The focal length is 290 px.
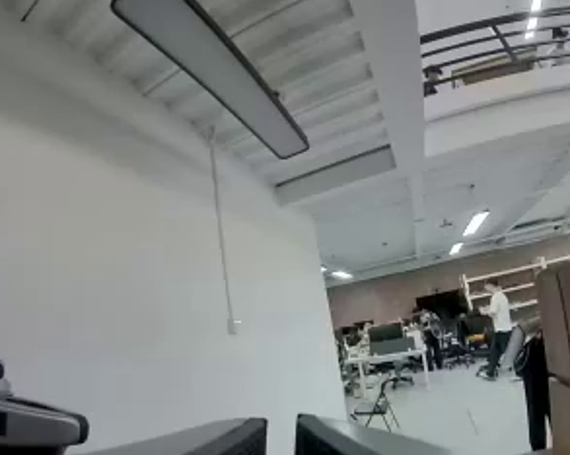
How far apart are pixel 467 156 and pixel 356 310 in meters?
4.495

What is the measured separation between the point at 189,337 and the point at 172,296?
0.213 m

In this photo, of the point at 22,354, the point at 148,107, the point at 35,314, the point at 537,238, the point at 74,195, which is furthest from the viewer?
the point at 537,238

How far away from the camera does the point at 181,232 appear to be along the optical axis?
58.09 inches

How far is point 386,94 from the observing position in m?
1.567

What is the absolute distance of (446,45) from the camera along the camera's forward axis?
8.241ft

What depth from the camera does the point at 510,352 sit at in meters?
1.973

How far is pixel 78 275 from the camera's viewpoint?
0.894 meters

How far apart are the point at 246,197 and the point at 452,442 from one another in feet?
10.689

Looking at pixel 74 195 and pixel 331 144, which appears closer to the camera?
pixel 74 195

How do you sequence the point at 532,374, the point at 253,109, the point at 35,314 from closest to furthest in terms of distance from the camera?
the point at 35,314 < the point at 253,109 < the point at 532,374

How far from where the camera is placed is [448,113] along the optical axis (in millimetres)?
2128

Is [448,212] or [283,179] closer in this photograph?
[283,179]

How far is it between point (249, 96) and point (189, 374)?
4.126 ft

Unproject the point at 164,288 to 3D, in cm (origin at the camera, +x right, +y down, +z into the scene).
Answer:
(-54.2, 26.4, 124.2)

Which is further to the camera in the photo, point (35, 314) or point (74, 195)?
point (74, 195)

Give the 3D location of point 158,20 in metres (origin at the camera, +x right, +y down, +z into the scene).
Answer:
(-0.396, -0.668, 0.819)

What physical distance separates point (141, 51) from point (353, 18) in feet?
3.296

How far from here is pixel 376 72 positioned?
1425 millimetres

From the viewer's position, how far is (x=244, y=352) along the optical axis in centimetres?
162.8

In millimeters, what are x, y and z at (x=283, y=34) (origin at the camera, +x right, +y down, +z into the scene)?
(-13, -955, 1348)

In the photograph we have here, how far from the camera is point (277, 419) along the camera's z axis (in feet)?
5.583

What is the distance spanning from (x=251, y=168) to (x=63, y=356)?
1990 millimetres
